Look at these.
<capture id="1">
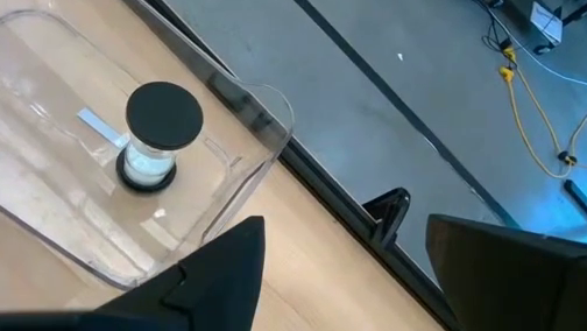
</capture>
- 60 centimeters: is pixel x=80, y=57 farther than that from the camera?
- no
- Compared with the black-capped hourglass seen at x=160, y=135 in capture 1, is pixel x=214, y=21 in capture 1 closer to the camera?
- no
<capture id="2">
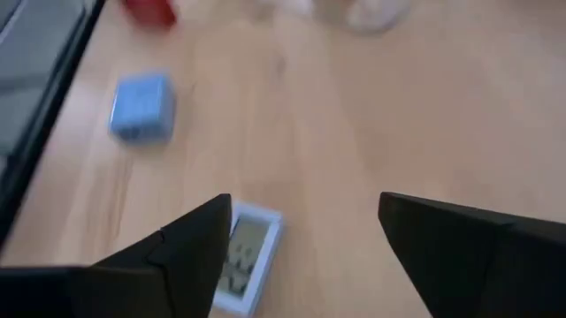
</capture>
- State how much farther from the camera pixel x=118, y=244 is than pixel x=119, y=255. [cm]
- 14.7 centimeters
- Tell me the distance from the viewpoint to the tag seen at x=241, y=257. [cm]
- 18.0 centimeters
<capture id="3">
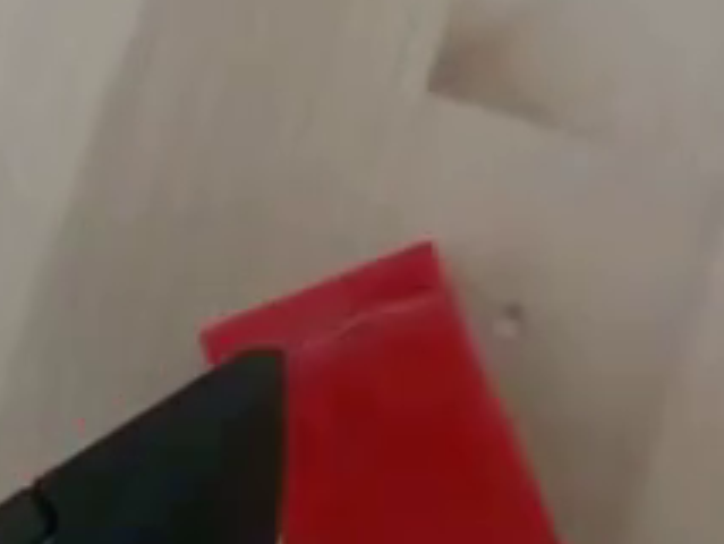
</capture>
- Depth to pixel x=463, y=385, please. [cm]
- 14.6 centimeters
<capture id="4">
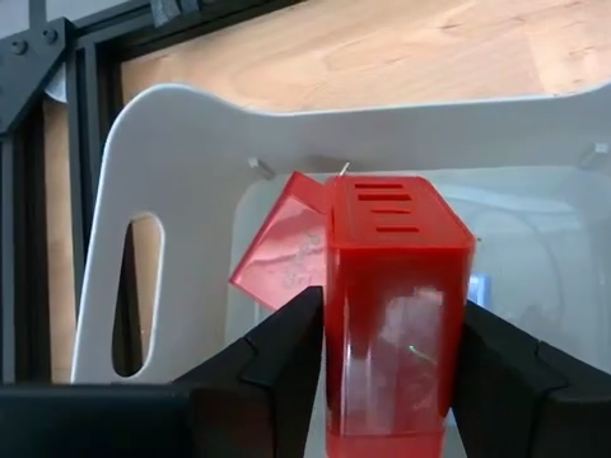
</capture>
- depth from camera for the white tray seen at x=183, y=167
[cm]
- 16.4 centimeters
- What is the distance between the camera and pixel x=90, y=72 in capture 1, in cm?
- 34.1 centimeters
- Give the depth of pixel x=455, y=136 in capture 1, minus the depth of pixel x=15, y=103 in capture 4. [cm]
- 170.1 centimeters
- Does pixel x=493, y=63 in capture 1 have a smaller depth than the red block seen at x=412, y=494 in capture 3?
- no
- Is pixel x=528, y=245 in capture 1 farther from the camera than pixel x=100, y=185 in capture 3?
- no
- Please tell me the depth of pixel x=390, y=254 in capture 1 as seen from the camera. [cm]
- 38.7 centimeters
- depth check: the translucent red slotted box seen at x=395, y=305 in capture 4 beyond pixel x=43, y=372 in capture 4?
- no
